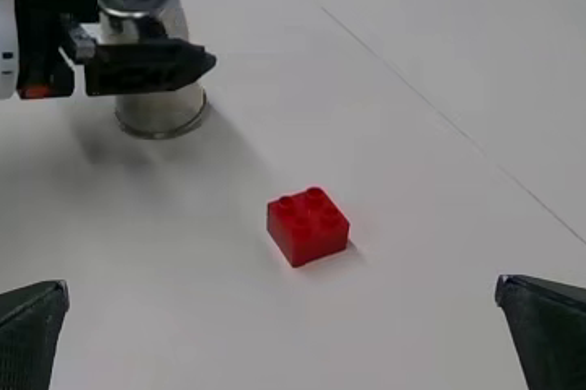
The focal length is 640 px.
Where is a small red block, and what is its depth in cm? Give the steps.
Position in the image: (309, 226)
Edges: (273, 238), (342, 213)
Span in pixels = sqrt((342 - 273)**2 + (238 - 213)**2) = 73 px
Actual span ~ 3.6 cm
Depth = focal length * actual span / span in pixels = 640 * 3.6 / 73 = 31.6 cm
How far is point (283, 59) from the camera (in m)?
0.452
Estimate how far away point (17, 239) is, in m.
0.330
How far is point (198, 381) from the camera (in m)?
0.270
